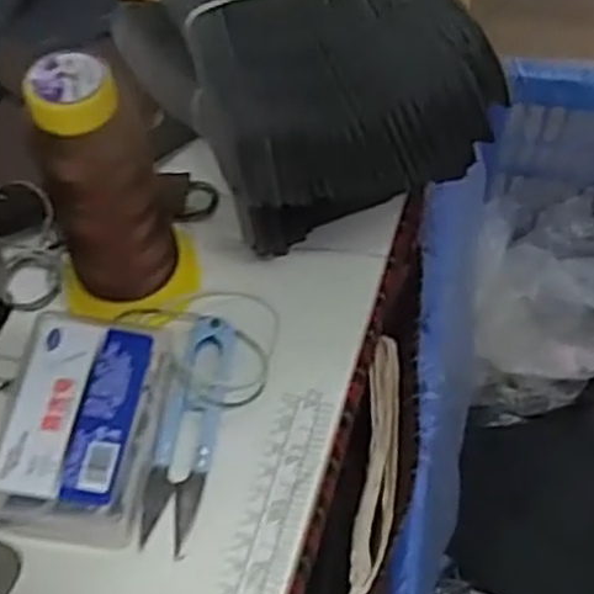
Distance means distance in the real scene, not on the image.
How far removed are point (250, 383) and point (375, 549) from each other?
104 millimetres

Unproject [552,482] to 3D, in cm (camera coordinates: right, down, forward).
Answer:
(21.7, 15.8, 72.2)

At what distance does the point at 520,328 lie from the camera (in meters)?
0.721

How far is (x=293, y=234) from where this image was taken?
384 millimetres

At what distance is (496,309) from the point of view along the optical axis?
722 mm

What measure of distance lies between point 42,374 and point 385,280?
161 mm

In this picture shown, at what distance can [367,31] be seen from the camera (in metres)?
0.374

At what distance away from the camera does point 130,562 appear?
1.082ft

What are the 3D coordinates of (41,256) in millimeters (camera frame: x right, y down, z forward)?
(-120, -18, 407)

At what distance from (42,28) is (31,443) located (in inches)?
9.62

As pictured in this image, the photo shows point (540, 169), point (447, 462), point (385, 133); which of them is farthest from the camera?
point (540, 169)

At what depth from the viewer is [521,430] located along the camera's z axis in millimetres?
742

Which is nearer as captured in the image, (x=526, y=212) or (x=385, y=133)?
(x=385, y=133)

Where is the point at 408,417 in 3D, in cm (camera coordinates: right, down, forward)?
(5.8, 6.2, 44.2)

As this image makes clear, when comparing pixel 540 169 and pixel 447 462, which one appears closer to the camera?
pixel 447 462

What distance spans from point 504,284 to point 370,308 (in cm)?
36.4

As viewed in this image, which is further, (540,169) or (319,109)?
(540,169)

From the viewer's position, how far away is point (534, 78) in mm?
719

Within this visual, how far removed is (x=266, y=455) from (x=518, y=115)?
49.5cm

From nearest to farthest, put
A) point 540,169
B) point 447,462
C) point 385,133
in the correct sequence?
point 385,133 < point 447,462 < point 540,169

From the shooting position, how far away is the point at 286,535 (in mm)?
331

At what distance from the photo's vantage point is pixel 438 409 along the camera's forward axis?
55.8cm

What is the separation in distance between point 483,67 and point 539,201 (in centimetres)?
51.0
